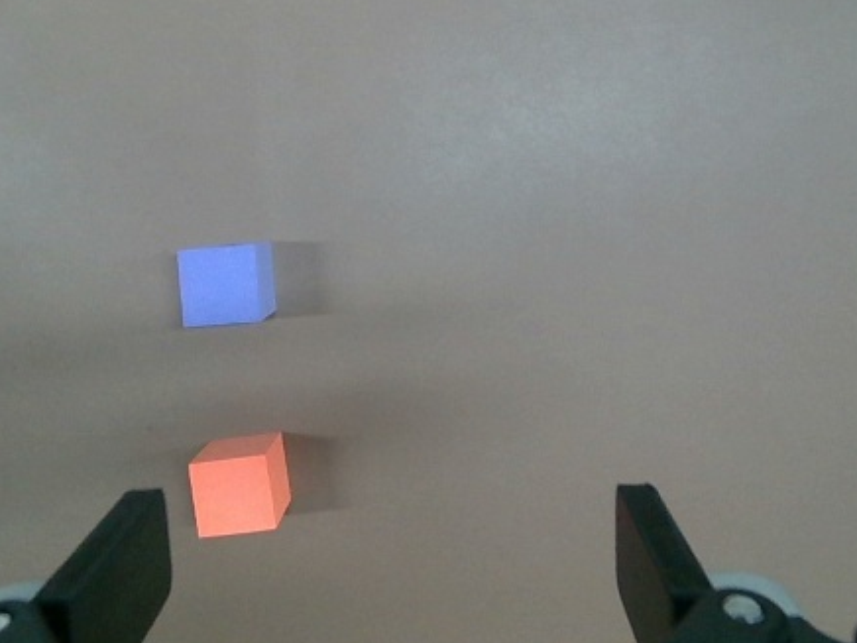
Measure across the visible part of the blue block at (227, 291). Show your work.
Physical span ~ 5.9 cm
Edges: (224, 247), (230, 323)
Apparent span = sqrt((230 - 224)**2 + (323 - 247)**2) = 76 px
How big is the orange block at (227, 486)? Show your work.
Physical span ~ 7.3 cm
Edges: (193, 491), (287, 479)
Apparent span = sqrt((287 - 193)**2 + (491 - 479)**2) = 95 px
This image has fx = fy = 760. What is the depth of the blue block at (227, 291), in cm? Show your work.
Distance = focal length * physical span / apparent span = 760 * 5.9 / 76 = 59.0 cm
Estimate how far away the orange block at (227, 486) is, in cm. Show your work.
Distance = focal length * physical span / apparent span = 760 * 7.3 / 95 = 58.4 cm
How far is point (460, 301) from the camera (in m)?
0.644
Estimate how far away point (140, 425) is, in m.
0.649
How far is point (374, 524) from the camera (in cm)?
65.4
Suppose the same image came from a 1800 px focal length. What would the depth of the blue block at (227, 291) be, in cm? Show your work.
Distance = focal length * physical span / apparent span = 1800 * 5.9 / 76 = 139.7 cm
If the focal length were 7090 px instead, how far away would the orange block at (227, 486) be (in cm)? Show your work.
Distance = focal length * physical span / apparent span = 7090 * 7.3 / 95 = 544.8 cm
